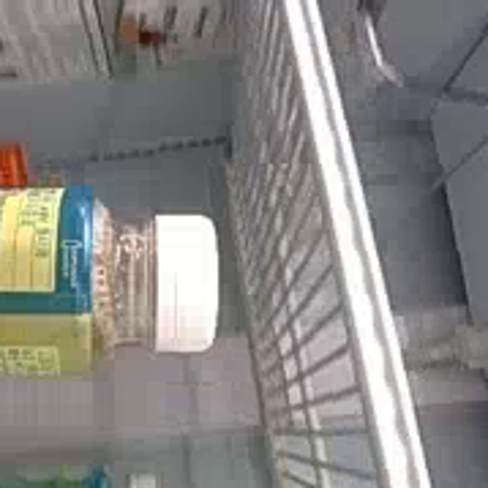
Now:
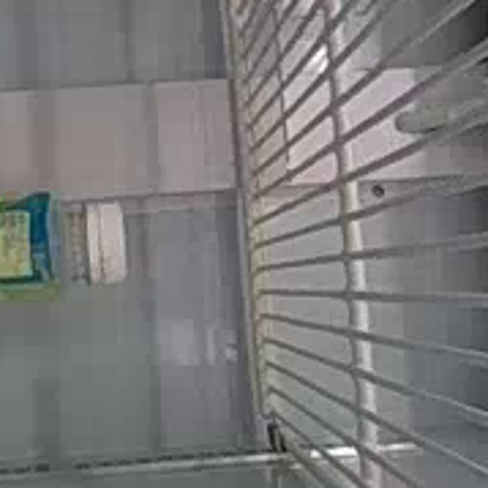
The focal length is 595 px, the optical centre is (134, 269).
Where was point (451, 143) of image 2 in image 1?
[439, 378]
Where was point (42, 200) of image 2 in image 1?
[97, 479]
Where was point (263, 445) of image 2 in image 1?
out of view
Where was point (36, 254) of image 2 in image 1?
out of view
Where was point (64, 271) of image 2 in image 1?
out of view
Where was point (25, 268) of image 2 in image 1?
out of view
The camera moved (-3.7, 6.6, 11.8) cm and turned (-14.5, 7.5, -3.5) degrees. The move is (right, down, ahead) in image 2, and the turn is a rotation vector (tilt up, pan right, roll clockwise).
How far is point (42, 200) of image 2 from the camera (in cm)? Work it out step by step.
Same point in image 1: (97, 479)
Lens distortion: small
With the camera's turn undone = (97, 479) rotated by (14.5, -7.5, 3.5) degrees = (14, 318)
Disparity in y = 318 - 200 = 118 px
Pixels from centre = 318 - 269 = 49 px
Depth = (focal length · move down - pixels from centre · move ahead) / disparity = (595 · 6.6 - 49 · 11.8) / 118 = (3927 - 578.2) / 118 = 3348.8 / 118 = 28.4 cm
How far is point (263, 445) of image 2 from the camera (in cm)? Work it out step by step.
Same point in image 1: out of view, so can't triangulate
Depth by eye ≈ 41.6 cm
